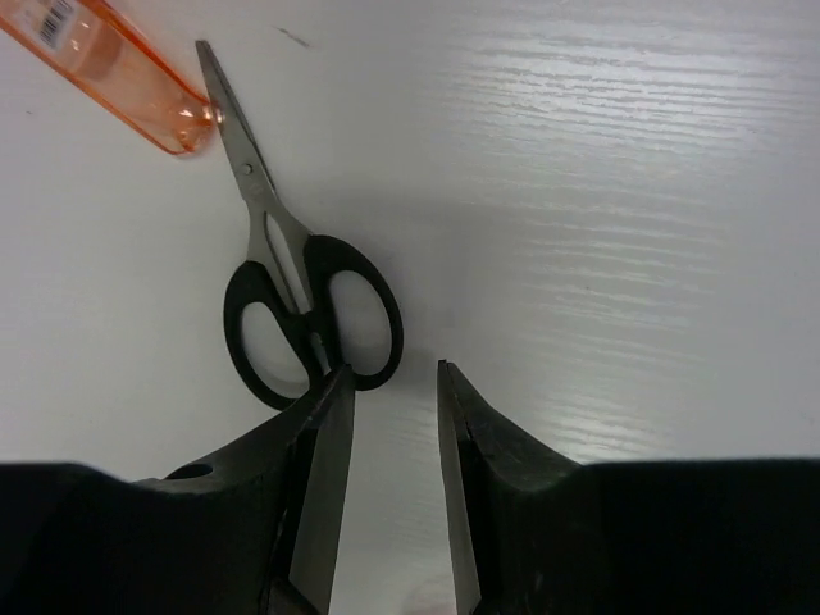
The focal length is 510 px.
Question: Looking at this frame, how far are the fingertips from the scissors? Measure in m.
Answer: 0.045 m

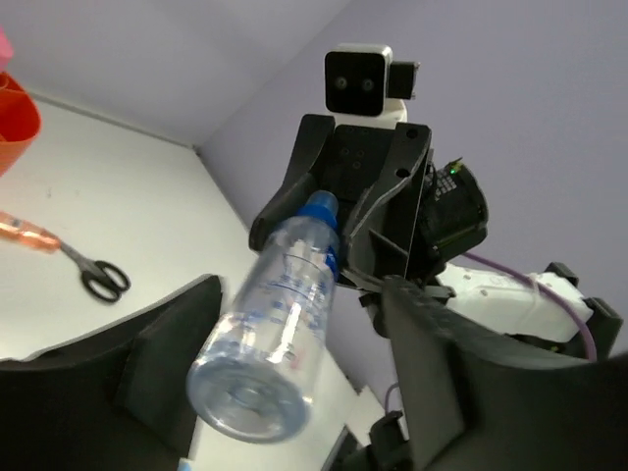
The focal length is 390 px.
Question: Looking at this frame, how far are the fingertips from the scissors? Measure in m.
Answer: 0.402 m

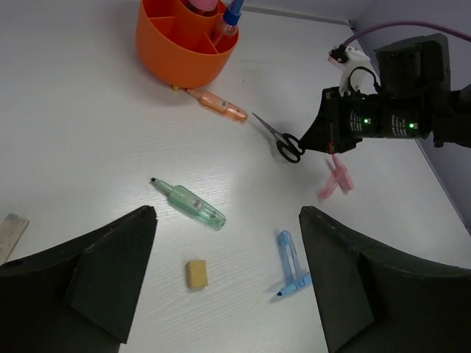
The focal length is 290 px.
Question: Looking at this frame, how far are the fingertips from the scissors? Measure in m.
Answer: 0.394 m

